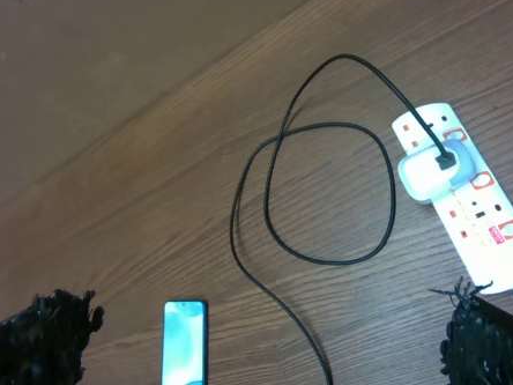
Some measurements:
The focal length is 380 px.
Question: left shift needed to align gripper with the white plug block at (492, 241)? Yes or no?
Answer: No

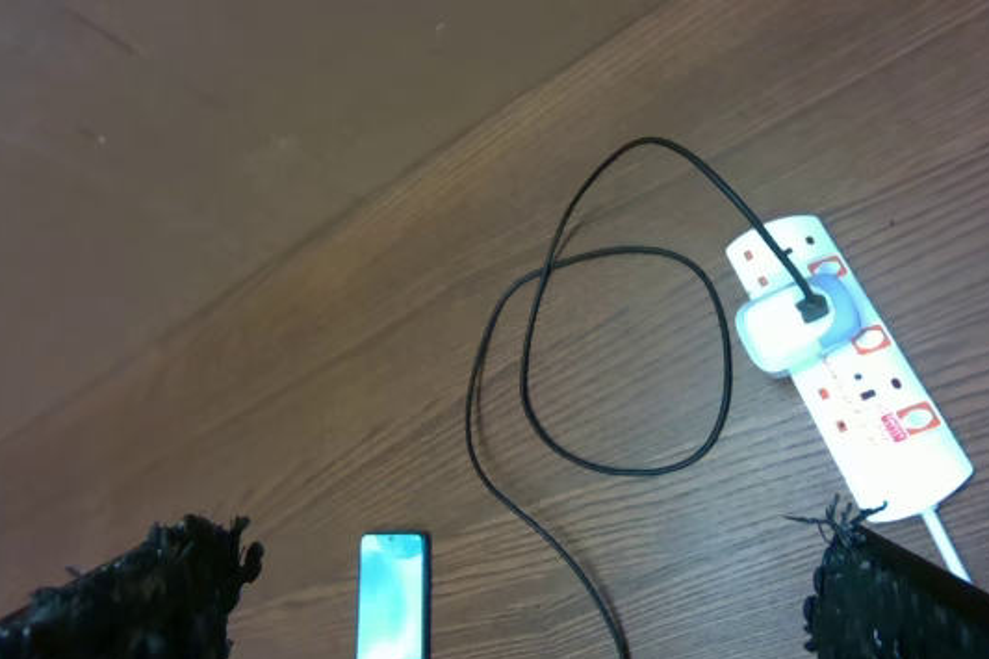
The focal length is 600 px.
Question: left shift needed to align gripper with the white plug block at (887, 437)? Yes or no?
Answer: No

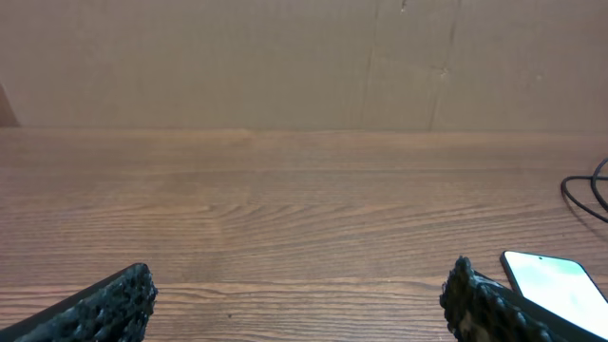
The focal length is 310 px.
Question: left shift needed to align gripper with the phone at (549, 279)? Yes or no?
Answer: No

